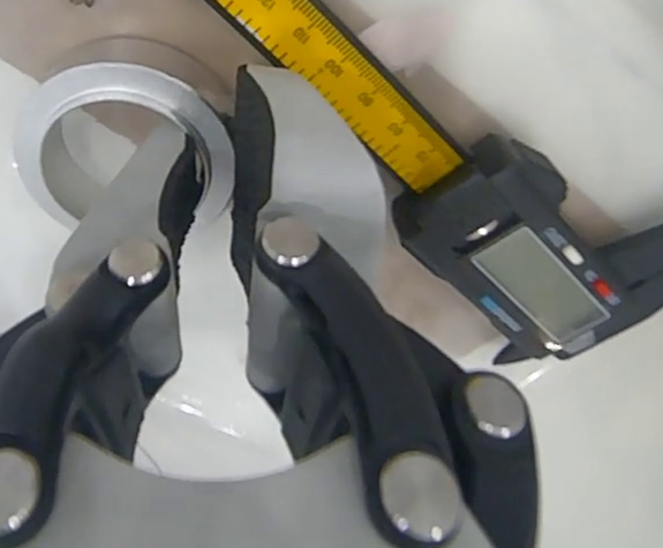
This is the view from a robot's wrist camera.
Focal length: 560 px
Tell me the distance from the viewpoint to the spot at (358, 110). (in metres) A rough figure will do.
Around 0.11 m.
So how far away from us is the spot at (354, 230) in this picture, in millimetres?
Approximately 97 mm.
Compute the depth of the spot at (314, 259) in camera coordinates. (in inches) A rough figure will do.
3 in.
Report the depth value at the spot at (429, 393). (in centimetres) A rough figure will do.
I'd estimate 8 cm.
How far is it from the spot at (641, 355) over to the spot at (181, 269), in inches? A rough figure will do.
I'd say 6 in.
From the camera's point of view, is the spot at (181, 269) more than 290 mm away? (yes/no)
no
